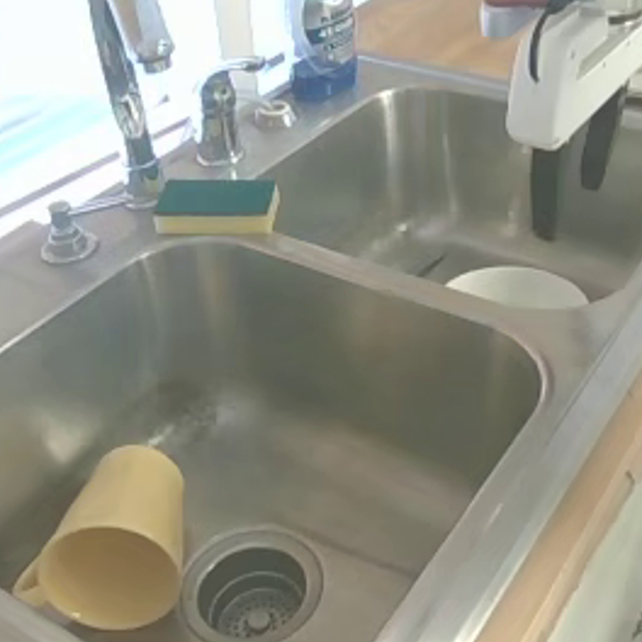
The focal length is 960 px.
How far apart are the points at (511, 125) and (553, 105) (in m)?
0.033
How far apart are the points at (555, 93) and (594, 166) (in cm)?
18.3
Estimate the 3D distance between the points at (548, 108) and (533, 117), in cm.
1.2
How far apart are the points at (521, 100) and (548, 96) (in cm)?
1.9
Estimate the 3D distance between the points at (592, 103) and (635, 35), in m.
0.078
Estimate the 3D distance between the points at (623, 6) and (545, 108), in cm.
8.6
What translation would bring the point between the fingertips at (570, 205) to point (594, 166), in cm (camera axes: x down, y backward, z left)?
-3.2, -1.8, -2.3
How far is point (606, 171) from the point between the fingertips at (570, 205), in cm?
4.5
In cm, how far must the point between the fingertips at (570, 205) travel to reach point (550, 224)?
5.0
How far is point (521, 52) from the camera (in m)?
0.599
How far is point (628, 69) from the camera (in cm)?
70.2
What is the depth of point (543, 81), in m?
0.597
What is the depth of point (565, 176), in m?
0.678
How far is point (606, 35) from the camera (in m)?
0.646
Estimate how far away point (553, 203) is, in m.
0.691
